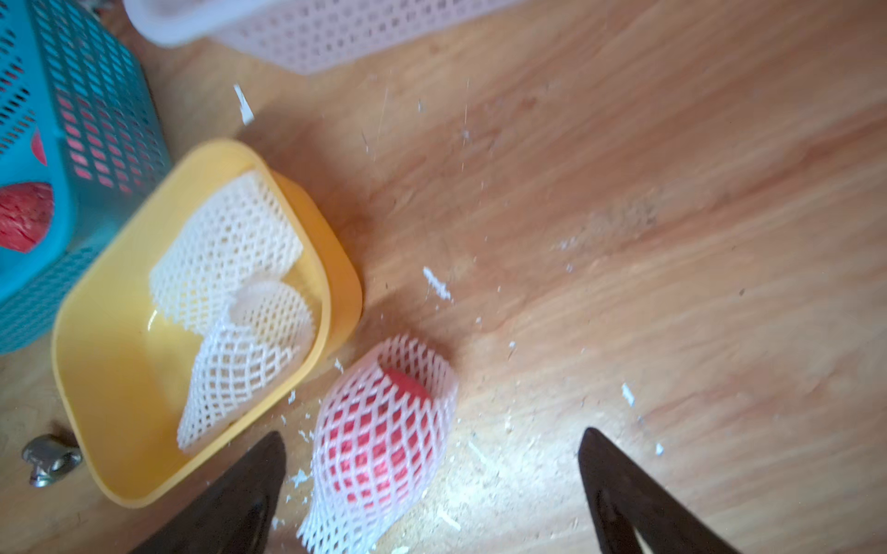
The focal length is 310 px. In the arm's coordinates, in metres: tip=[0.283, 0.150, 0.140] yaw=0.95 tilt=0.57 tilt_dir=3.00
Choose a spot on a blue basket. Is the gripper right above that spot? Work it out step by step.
Blue basket: pixel (72, 79)
Where the gripper would land: (488, 353)
Offset right in the picture: about -0.299 m
Offset up in the picture: about 0.187 m
Picture right, in the arm's axes = (cos(yaw), sin(yaw)) = (cos(0.95), sin(0.95)) = (0.582, 0.813)
Picture up, in the arm's axes = (-sin(yaw), cos(yaw)) = (-0.813, 0.582)
Move = offset right * picture right + offset up * picture up = -0.299 * (0.582, 0.813) + 0.187 * (-0.813, 0.582) = (-0.326, -0.134) m
Target = tip + move = (0.283, 0.150) + (-0.326, -0.134) = (-0.043, 0.016) m
Length of the move = sqrt((-0.326)^2 + (-0.134)^2) = 0.352 m
Lined up (within 0.02 m)? 0.352 >= 0.02, so no
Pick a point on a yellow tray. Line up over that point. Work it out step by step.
Yellow tray: pixel (124, 354)
Where the gripper would land: (488, 353)
Offset right in the picture: about -0.328 m
Offset up in the picture: about -0.017 m
Picture right, in the arm's axes = (cos(yaw), sin(yaw)) = (cos(0.95), sin(0.95)) = (0.582, 0.813)
Picture up, in the arm's axes = (-sin(yaw), cos(yaw)) = (-0.813, 0.582)
Move = offset right * picture right + offset up * picture up = -0.328 * (0.582, 0.813) + (-0.017) * (-0.813, 0.582) = (-0.177, -0.277) m
Target = tip + move = (0.283, 0.150) + (-0.177, -0.277) = (0.106, -0.127) m
Length of the move = sqrt((-0.177)^2 + (-0.277)^2) = 0.329 m
Lined up before the move (within 0.02 m)? 0.329 >= 0.02, so no
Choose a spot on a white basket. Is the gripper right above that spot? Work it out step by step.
White basket: pixel (309, 35)
Where the gripper would land: (488, 353)
Offset right in the picture: about -0.113 m
Offset up in the picture: about 0.202 m
Picture right, in the arm's axes = (cos(yaw), sin(yaw)) = (cos(0.95), sin(0.95)) = (0.582, 0.813)
Picture up, in the arm's axes = (-sin(yaw), cos(yaw)) = (-0.813, 0.582)
Move = offset right * picture right + offset up * picture up = -0.113 * (0.582, 0.813) + 0.202 * (-0.813, 0.582) = (-0.230, 0.026) m
Target = tip + move = (0.283, 0.150) + (-0.230, 0.026) = (0.053, 0.176) m
Length of the move = sqrt((-0.230)^2 + 0.026^2) = 0.231 m
Lined up (within 0.02 m)? 0.231 >= 0.02, so no
